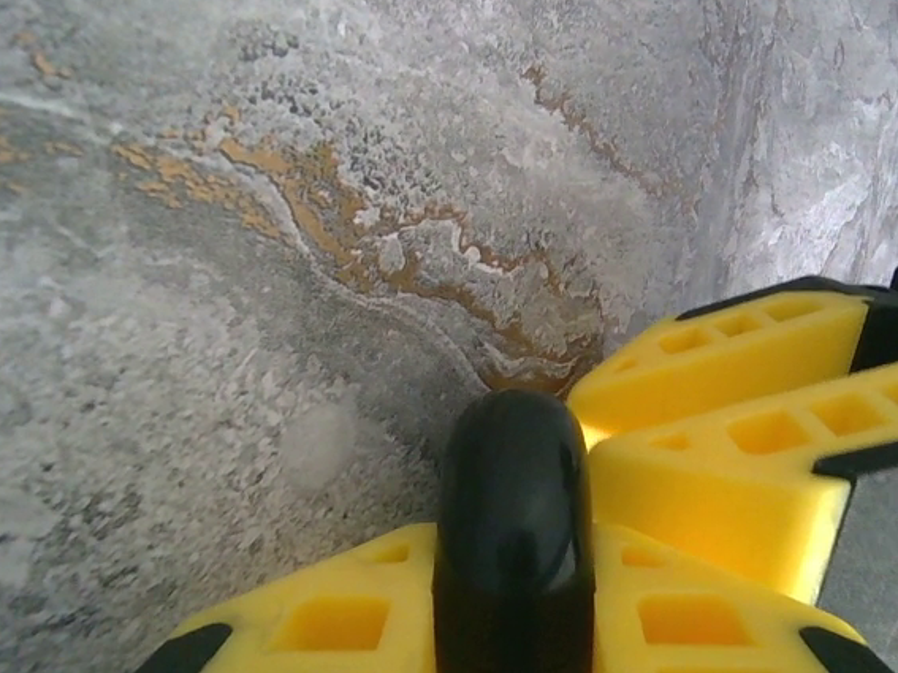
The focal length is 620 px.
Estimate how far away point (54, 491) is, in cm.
6.3
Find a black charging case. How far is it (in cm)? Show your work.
Position in the image: (513, 486)
Endpoints: (437, 548), (589, 548)
Apparent span = 589 − 437 = 152 px
Actual span ≈ 1.8 cm
Depth = focal length × actual span ÷ apparent span = 620 × 1.8 ÷ 152 = 7.3 cm
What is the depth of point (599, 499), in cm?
10.2
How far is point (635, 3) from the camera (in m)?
0.128
